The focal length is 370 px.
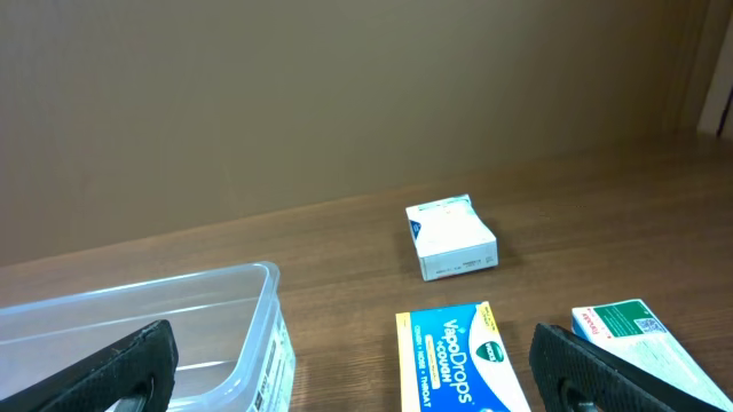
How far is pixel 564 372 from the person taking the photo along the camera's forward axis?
0.08 meters

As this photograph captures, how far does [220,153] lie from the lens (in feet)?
1.95

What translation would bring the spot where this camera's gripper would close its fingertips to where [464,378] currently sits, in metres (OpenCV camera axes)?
(0.070, 0.085, 0.160)

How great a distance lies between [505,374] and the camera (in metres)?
0.25

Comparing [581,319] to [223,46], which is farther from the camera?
[223,46]

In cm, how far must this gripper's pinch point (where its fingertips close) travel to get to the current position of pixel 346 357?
25.6

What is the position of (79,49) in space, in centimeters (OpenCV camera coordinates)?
(-40.2, -22.0, 52.2)

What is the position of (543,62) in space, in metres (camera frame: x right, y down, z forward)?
(0.270, -0.213, 0.553)

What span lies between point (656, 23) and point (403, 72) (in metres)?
0.37

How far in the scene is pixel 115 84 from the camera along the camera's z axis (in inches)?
21.40

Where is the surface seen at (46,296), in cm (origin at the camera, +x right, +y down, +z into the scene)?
(-46.3, 13.5, 53.8)

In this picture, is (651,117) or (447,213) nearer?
(447,213)

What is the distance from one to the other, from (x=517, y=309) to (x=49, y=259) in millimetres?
777

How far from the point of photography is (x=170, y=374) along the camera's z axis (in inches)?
3.60

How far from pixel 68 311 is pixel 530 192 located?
54.8 centimetres

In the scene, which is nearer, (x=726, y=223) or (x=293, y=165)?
(x=726, y=223)

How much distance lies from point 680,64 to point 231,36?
0.67 metres

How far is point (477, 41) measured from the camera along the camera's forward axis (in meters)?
0.54

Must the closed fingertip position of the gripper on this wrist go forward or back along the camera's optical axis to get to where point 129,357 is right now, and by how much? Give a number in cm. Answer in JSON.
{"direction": "back", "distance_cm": 2.0}

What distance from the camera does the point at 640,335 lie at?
25.8cm

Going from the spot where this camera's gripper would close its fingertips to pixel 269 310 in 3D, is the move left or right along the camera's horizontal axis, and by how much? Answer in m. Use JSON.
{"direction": "left", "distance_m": 0.068}

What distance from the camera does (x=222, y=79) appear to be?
0.55 meters

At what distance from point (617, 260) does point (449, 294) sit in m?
0.17

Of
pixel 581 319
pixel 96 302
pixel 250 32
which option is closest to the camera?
pixel 581 319

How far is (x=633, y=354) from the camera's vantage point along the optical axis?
9.73 inches

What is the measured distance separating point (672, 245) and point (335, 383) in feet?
1.18

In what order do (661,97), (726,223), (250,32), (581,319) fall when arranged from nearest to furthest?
1. (581,319)
2. (726,223)
3. (250,32)
4. (661,97)
